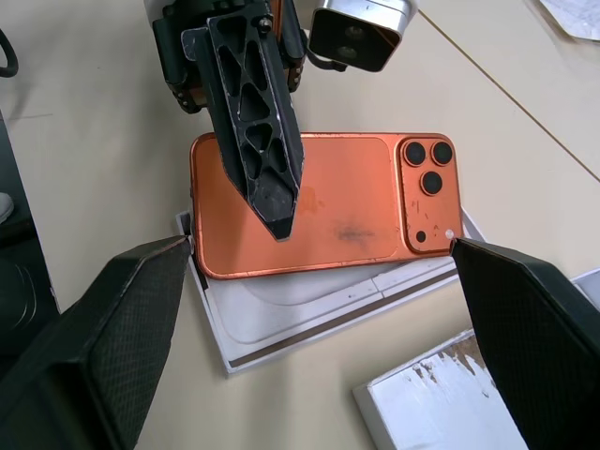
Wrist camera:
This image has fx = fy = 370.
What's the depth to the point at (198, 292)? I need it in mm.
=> 205
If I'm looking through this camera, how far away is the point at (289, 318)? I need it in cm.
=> 20.0
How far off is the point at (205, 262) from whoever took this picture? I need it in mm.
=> 172
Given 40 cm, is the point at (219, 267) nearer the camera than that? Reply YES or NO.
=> YES
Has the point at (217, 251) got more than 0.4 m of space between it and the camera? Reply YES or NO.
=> NO
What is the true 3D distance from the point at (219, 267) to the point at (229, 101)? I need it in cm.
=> 8.4
